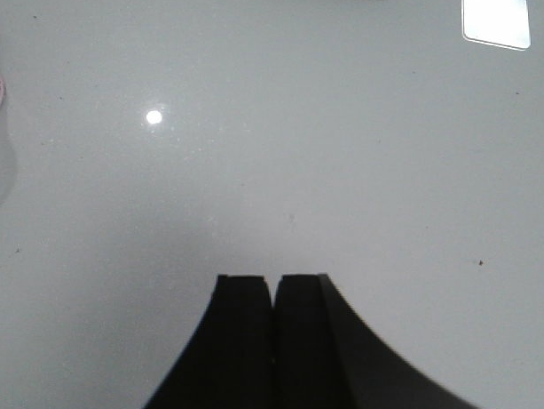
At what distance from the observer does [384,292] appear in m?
0.330

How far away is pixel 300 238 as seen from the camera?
33.8 centimetres

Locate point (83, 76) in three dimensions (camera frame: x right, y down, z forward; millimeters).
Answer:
(-161, -110, 371)

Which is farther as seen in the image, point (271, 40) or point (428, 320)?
point (271, 40)

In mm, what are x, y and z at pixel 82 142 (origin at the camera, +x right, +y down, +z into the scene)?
(-152, -49, 349)

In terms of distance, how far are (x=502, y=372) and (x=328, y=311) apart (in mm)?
285

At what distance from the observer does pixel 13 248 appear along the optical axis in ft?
1.033

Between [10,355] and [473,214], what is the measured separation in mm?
354

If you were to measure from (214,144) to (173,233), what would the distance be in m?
0.082

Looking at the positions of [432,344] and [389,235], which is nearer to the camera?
[432,344]

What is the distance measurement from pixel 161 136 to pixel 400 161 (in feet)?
0.659

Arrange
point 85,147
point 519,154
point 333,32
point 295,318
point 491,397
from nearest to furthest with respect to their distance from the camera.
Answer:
point 295,318 → point 491,397 → point 85,147 → point 519,154 → point 333,32

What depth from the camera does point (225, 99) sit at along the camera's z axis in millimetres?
377

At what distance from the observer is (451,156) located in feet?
1.239

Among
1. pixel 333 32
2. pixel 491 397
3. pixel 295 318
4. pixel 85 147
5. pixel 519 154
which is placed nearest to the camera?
pixel 295 318

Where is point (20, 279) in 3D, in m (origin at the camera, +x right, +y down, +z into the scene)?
(-0.176, 0.052, 0.308)

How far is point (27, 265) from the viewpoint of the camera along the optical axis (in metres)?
0.312

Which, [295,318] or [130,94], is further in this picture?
[130,94]

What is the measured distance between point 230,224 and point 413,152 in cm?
16.9

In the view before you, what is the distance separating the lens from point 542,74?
420 mm

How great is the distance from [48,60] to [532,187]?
1.399 feet

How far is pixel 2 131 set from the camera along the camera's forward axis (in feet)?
1.134

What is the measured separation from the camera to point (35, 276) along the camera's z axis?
0.309 m
